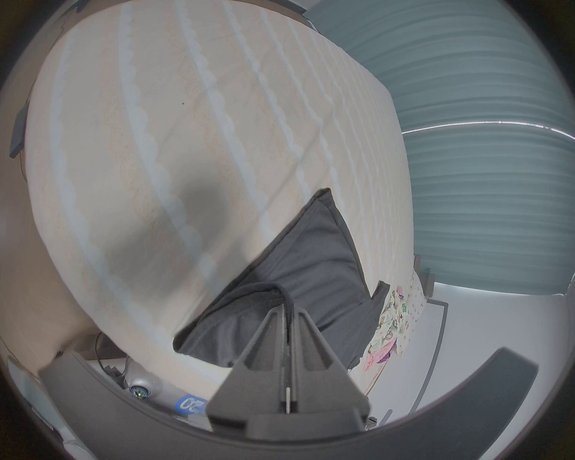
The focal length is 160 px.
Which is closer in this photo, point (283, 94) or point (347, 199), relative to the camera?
point (283, 94)

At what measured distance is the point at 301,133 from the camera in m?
0.195

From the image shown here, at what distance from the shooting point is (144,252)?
9.6 cm

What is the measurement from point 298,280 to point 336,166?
0.197m

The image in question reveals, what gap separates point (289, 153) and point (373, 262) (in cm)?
37.4

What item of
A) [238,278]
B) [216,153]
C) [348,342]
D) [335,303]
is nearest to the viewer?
[216,153]

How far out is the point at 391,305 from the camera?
60.0 centimetres

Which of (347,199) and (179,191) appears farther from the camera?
(347,199)

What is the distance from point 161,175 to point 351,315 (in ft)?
1.384

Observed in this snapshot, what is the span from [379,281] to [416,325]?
4.507 ft

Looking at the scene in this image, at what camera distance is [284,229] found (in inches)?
7.37

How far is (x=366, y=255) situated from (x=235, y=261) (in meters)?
0.324

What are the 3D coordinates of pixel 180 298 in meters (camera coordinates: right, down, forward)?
(-0.095, 0.060, 0.115)

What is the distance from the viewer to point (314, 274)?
221 millimetres

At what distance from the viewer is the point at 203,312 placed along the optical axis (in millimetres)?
128

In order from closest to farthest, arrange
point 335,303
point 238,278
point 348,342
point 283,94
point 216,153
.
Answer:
point 216,153
point 238,278
point 283,94
point 335,303
point 348,342

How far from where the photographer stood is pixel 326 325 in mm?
260

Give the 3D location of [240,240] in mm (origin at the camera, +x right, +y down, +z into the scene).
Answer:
(-46, 10, 152)

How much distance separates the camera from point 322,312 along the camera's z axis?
247 mm

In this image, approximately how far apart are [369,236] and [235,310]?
0.350 meters

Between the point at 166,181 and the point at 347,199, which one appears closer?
the point at 166,181

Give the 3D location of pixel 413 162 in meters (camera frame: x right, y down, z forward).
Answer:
(1.149, -0.615, 1.105)

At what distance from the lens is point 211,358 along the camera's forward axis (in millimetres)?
122
